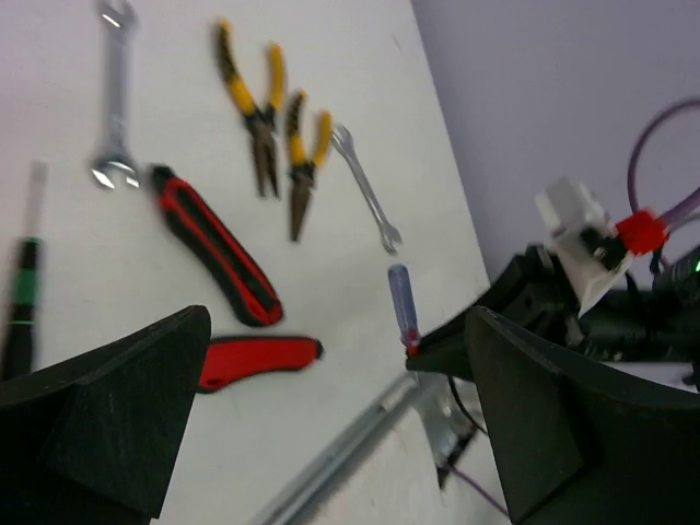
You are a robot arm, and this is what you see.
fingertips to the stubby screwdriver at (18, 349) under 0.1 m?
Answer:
No.
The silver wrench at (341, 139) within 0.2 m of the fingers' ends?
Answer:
No.
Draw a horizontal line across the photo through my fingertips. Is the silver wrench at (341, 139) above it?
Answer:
Yes.
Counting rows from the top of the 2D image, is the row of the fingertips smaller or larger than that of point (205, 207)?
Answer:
Larger.
